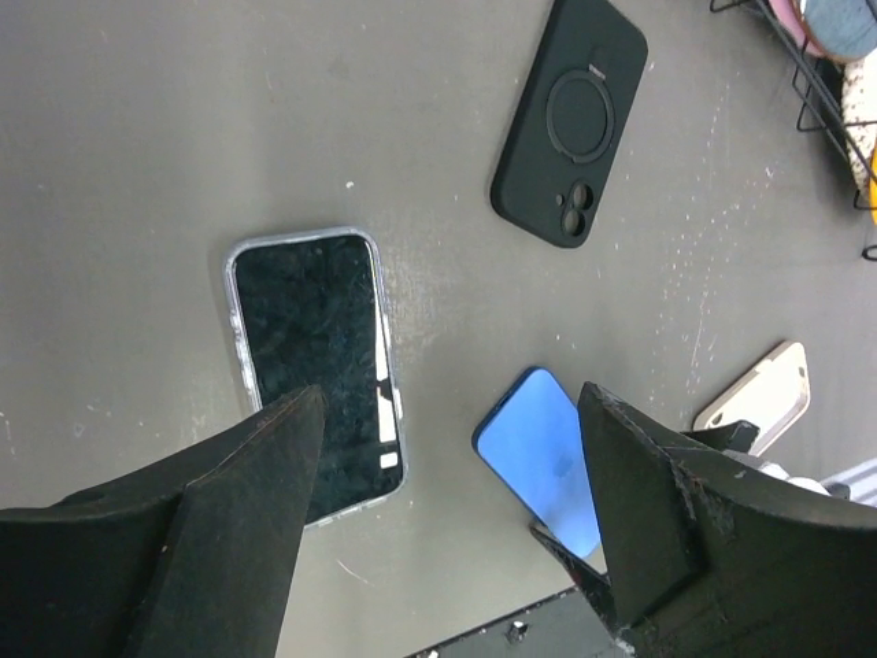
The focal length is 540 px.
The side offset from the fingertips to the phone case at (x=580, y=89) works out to 7.9cm to the right.
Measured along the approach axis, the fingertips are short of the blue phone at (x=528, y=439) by 8.9cm.
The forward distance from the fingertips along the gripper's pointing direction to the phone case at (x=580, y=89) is 24.1cm.
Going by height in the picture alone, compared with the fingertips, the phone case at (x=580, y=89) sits higher.
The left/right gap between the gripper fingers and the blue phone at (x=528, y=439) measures 5.2cm to the right.
